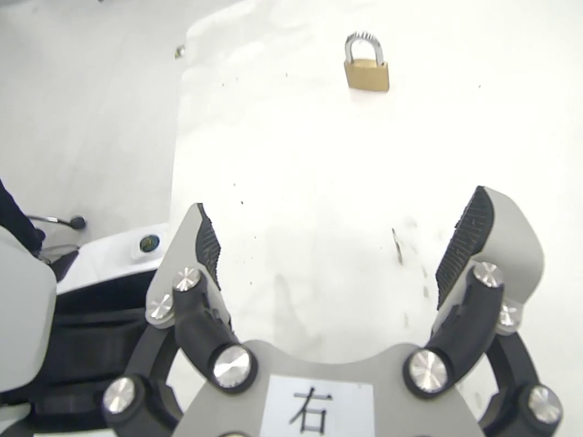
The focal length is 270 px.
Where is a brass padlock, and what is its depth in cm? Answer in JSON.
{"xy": [364, 73], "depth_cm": 26.8}
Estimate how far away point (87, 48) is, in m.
2.191
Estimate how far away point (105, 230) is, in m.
1.188
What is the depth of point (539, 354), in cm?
15.2
